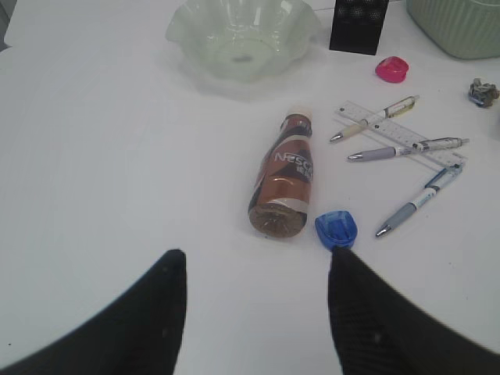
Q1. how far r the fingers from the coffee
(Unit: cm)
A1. around 25.7 centimetres

